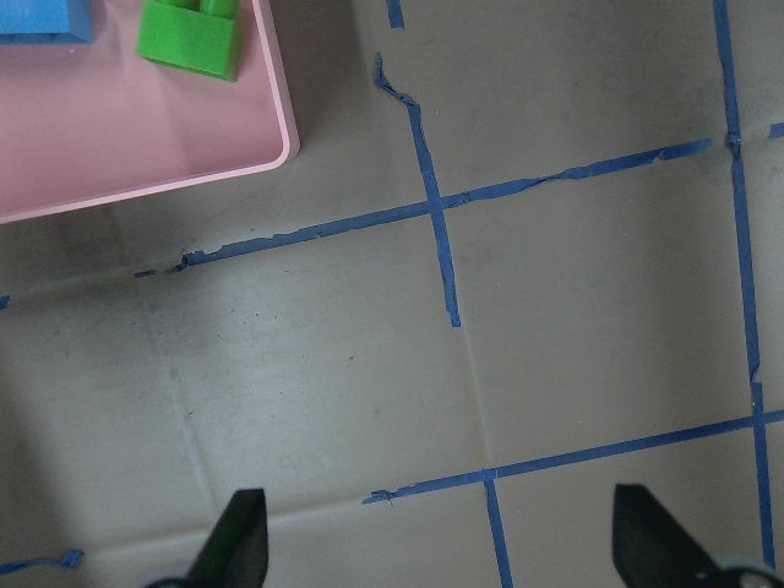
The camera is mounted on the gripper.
Give the along-axis distance from the fingertip plane to the green block near (190,38). Answer in millimeters. Answer: Around 249 millimetres.
how much do i slide the jaws over and up or down so they're lined up on the green block near (190,38)
Answer in millimeters. Answer: 154 millimetres to the left, then 209 millimetres up.
